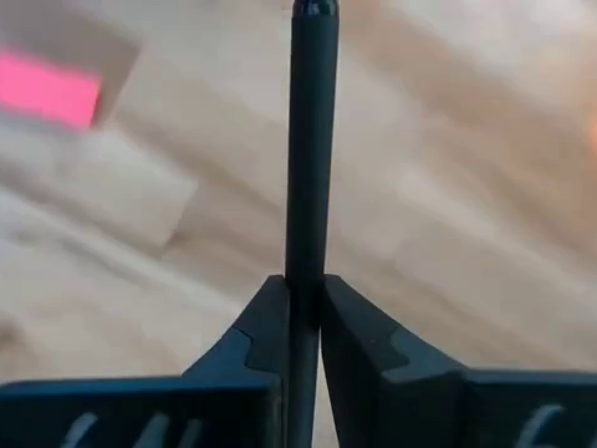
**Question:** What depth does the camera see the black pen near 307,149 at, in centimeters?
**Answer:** 9.0

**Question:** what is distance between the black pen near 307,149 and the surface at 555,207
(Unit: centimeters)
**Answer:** 20.3

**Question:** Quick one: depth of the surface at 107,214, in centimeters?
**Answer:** 18.0

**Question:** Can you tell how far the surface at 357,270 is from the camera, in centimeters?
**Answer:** 21.2

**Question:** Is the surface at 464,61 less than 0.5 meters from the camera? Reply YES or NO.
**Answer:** YES

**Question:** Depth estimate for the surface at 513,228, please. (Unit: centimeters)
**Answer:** 23.1

